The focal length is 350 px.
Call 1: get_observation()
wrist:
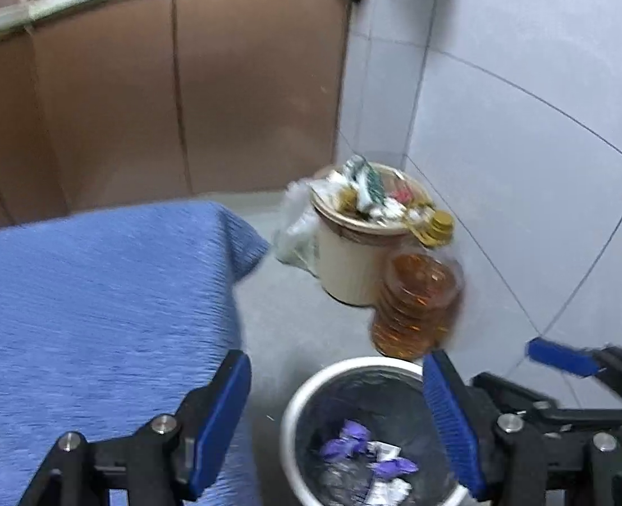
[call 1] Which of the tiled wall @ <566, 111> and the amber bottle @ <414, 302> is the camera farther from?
the amber bottle

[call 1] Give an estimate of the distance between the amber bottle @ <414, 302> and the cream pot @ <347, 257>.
about 19.0 cm

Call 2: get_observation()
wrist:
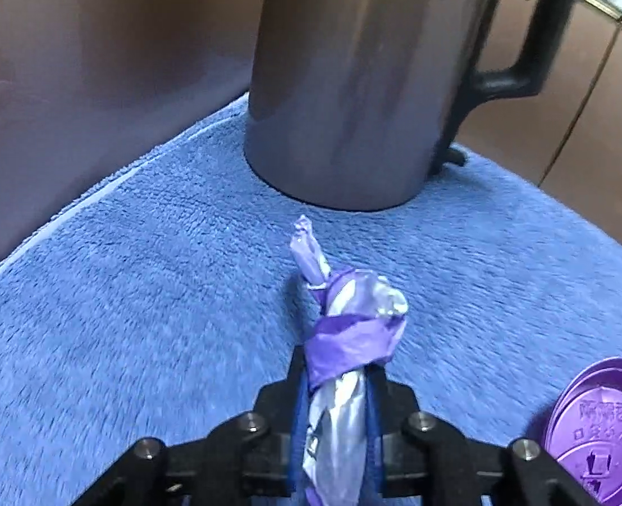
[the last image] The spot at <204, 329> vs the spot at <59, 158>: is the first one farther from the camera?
no

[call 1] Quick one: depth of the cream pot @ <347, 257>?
about 75.0 cm

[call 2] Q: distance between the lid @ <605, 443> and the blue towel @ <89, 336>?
about 26.4 cm

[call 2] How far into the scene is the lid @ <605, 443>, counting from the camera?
about 10.1 cm

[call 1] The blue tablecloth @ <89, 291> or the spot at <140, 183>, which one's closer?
the blue tablecloth @ <89, 291>

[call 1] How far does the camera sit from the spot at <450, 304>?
about 63.6 cm

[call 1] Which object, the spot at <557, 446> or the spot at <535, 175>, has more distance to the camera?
the spot at <535, 175>

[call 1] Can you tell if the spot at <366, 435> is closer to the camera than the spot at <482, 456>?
no

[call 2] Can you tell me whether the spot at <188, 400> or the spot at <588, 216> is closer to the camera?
the spot at <188, 400>

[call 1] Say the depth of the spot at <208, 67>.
about 79.7 cm

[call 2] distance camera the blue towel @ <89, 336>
about 14.4 cm

